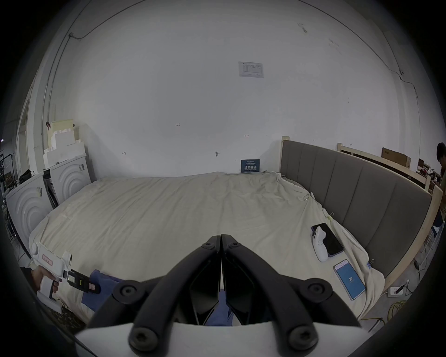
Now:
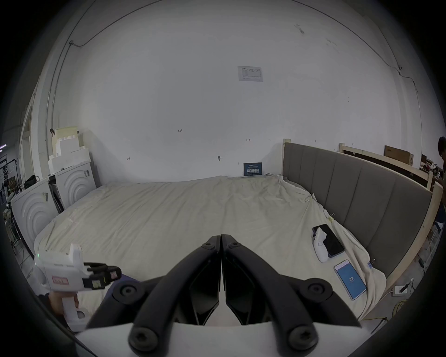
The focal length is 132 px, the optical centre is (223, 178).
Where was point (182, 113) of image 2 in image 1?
[180, 107]
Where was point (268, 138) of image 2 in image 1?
[267, 135]
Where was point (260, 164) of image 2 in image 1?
[257, 161]
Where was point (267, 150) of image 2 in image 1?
[265, 148]
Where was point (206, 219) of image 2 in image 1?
[203, 216]
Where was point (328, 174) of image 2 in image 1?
[328, 173]
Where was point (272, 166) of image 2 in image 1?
[269, 163]
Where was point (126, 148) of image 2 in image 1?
[122, 142]
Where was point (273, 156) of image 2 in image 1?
[271, 153]
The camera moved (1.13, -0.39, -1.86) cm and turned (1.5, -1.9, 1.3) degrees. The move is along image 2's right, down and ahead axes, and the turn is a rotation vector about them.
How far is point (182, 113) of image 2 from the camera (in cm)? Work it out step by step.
Match in image 1: (180, 107)
Lens distortion: too large to triangulate
Depth by eye: about 106.2 cm
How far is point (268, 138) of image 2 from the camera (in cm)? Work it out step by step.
Match in image 1: (267, 135)
Lens distortion: small
Without the rotation = (267, 135) rotated by (-1.5, 1.9, -1.3) degrees = (271, 137)
Parallax in x = 271 - 268 = 3 px, too small to triangulate
Depth by eye: about 113.8 cm
